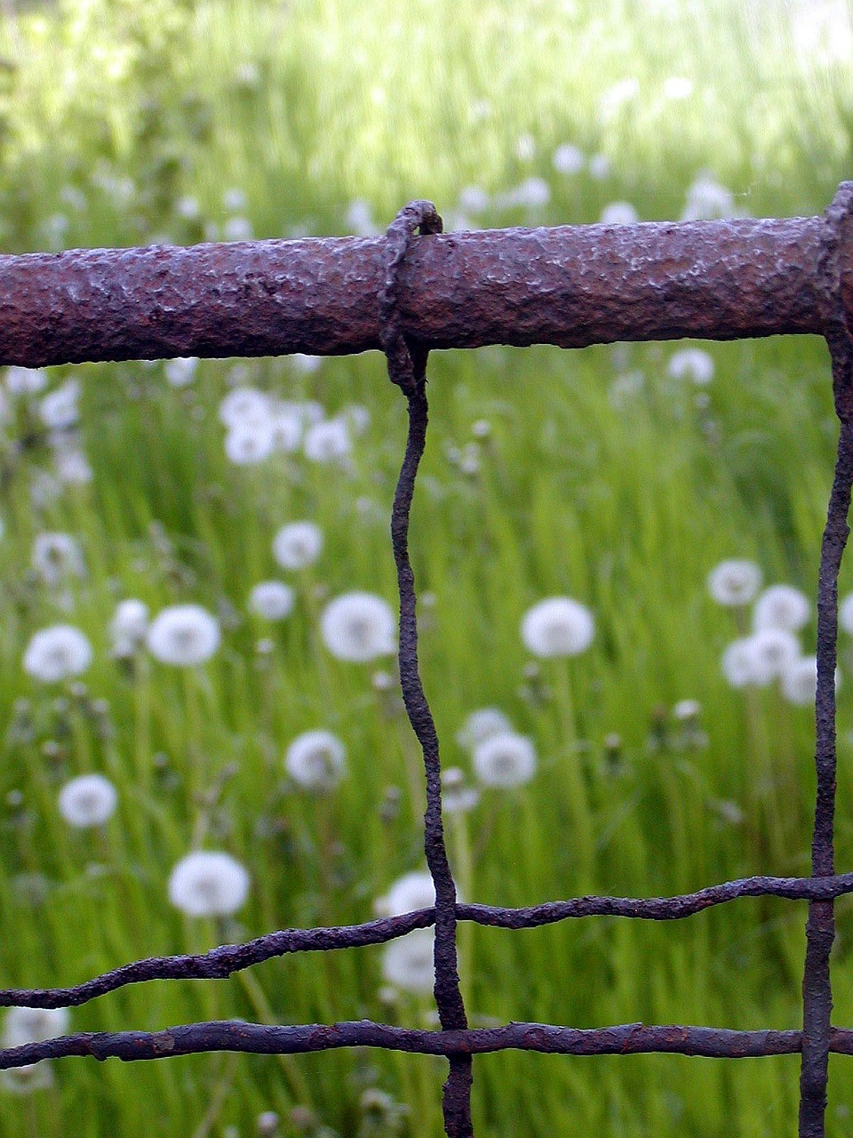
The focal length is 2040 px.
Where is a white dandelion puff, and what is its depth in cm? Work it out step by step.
Location: (208, 885)
Edge pixels: (169, 885), (248, 883)
Size in the image = sqrt((248 - 169)**2 + (885 - 883)**2) = 79 px
Actual size ~ 4.5 cm
Depth = focal length * actual size / size in the image = 2040 * 4.5 / 79 = 116.2 cm
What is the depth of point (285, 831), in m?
1.267
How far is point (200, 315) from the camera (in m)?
0.758
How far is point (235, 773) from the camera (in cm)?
132.2
